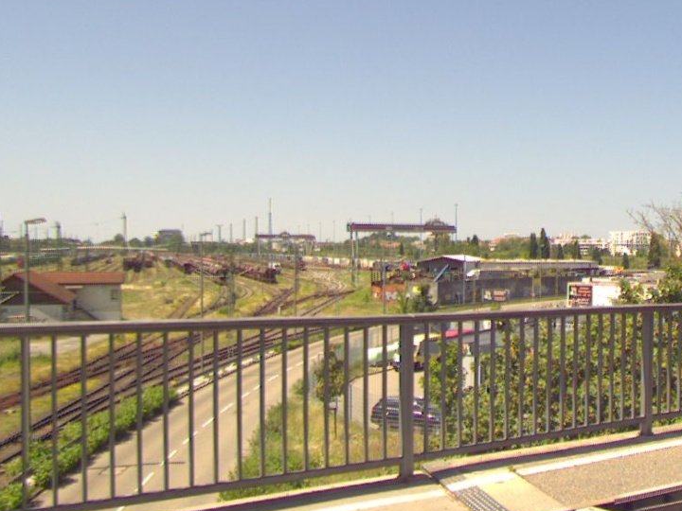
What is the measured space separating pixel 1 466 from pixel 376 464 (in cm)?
1862

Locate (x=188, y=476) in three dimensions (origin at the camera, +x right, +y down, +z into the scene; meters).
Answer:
(-6.22, 8.93, 40.10)

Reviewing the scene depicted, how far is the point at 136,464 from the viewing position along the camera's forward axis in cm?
4254

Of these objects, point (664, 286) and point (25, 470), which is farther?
point (25, 470)

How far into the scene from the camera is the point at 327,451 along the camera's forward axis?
131ft

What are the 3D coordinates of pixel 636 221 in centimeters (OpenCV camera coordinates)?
(595, -66, 1836)

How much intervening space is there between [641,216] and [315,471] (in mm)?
22970

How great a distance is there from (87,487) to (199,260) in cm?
3236

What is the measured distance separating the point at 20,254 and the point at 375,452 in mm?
16404

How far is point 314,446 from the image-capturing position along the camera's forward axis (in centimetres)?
4268

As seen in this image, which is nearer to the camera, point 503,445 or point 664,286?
point 503,445

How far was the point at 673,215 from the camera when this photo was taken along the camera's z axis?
16.8 meters

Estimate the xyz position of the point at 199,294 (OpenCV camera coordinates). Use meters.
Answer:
(-9.97, 2.79, 69.57)

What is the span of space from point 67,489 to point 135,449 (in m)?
7.56

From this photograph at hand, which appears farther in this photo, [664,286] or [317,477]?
[317,477]

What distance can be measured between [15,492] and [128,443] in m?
12.8

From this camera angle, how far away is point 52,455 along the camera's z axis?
40496 millimetres

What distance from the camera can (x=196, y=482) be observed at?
3928 cm

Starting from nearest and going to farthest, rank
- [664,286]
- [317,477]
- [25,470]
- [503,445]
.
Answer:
[503,445]
[664,286]
[317,477]
[25,470]

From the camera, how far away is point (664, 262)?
18.1 m

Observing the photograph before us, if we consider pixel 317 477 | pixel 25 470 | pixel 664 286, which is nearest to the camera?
pixel 664 286

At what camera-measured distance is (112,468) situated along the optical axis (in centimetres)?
4167

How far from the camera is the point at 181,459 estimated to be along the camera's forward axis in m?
43.6
